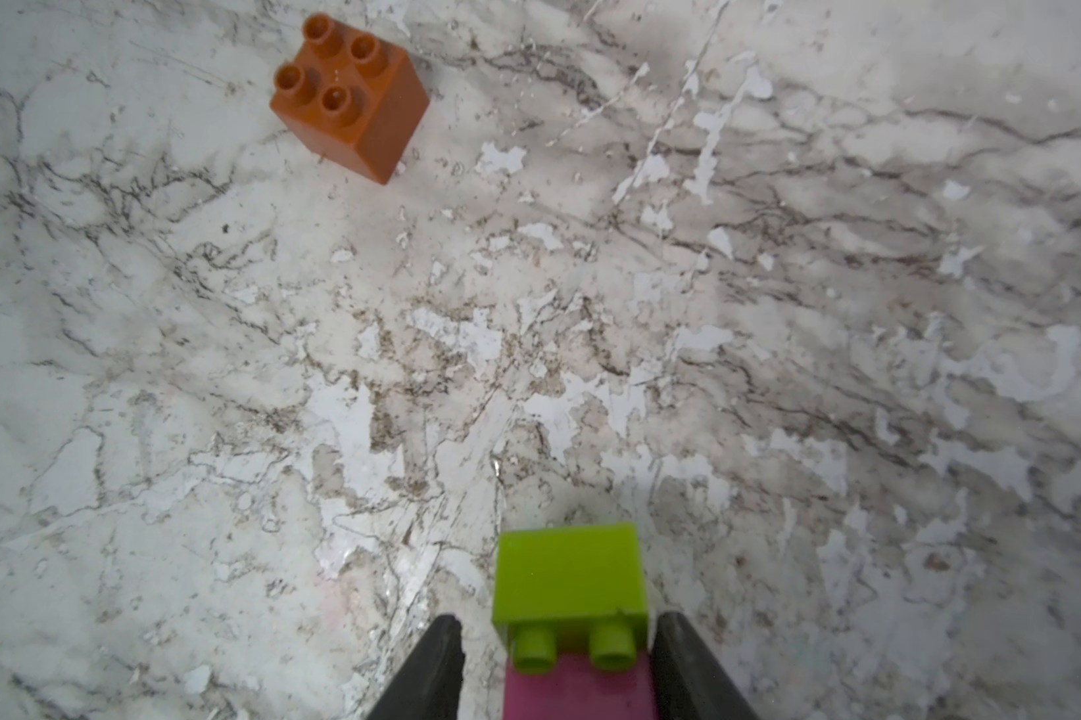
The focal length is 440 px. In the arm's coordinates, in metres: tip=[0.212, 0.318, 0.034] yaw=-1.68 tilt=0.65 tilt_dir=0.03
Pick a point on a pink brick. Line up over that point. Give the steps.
Pink brick: pixel (571, 707)
Going straight down, the gripper lands at: (548, 644)
Offset right in the image ≈ 0.005 m
Offset up in the image ≈ -0.008 m
Image right, in the arm's axes = (cos(yaw), sin(yaw)) = (cos(-1.68), sin(-1.68)) = (-0.109, -0.994)
Image up, in the arm's axes = (-sin(yaw), cos(yaw)) = (0.994, -0.109)
Move = offset right · image right + offset up · image up = 0.005 · (-0.109, -0.994) + (-0.008) · (0.994, -0.109) = (-0.008, -0.004) m
Target = tip + move = (0.212, 0.318) + (-0.008, -0.004) = (0.204, 0.314) m
Length of the move = √((-0.008)² + (-0.004)²) = 0.009 m
Lined up before moving (within 0.02 m)? 0.009 < 0.02, so yes
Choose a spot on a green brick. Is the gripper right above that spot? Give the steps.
Green brick: pixel (571, 592)
Going straight down, the gripper lands at: (548, 644)
Offset right in the image ≈ 0.005 m
Offset up in the image ≈ 0.013 m
Image right, in the arm's axes = (cos(yaw), sin(yaw)) = (cos(-1.68), sin(-1.68)) = (-0.109, -0.994)
Image up, in the arm's axes = (-sin(yaw), cos(yaw)) = (0.994, -0.109)
Move = offset right · image right + offset up · image up = 0.005 · (-0.109, -0.994) + 0.013 · (0.994, -0.109) = (0.012, -0.006) m
Target = tip + move = (0.212, 0.318) + (0.012, -0.006) = (0.224, 0.312) m
Length of the move = √(0.012² + (-0.006)²) = 0.013 m
Lined up (within 0.02 m)? 0.013 < 0.02, so yes
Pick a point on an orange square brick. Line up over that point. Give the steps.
Orange square brick: pixel (352, 100)
Going straight down, the gripper lands at: (548, 644)
Offset right in the image ≈ -0.056 m
Offset up in the image ≈ 0.130 m
Image right, in the arm's axes = (cos(yaw), sin(yaw)) = (cos(-1.68), sin(-1.68)) = (-0.109, -0.994)
Image up, in the arm's axes = (-sin(yaw), cos(yaw)) = (0.994, -0.109)
Move = offset right · image right + offset up · image up = -0.056 · (-0.109, -0.994) + 0.130 · (0.994, -0.109) = (0.135, 0.041) m
Target = tip + move = (0.212, 0.318) + (0.135, 0.041) = (0.347, 0.359) m
Length of the move = √(0.135² + 0.041²) = 0.141 m
Lined up before moving (within 0.02 m)? 0.141 ≥ 0.02, so no
